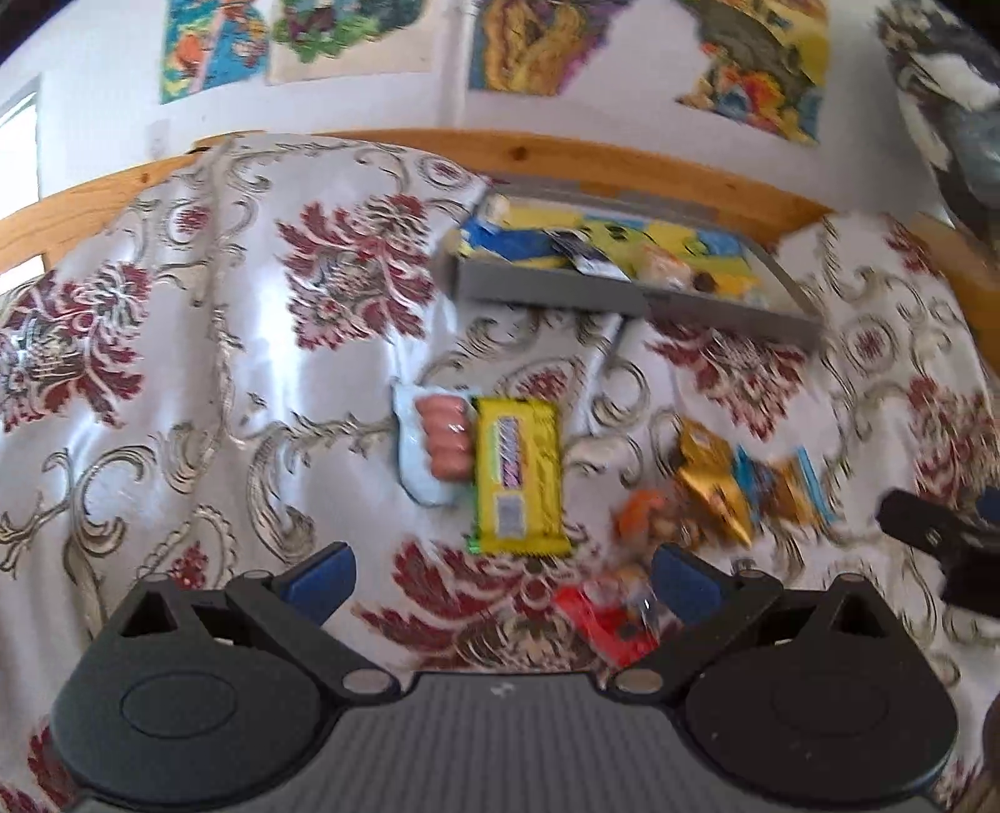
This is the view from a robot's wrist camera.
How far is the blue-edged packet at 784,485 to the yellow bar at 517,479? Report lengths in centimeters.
20.2 cm

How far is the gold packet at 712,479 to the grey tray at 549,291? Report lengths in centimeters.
20.9 cm

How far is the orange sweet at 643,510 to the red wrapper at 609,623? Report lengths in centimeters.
8.1 cm

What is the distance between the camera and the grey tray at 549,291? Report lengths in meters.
0.381 m

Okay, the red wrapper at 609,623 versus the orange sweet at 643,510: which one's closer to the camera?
The red wrapper

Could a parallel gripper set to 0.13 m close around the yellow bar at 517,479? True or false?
True

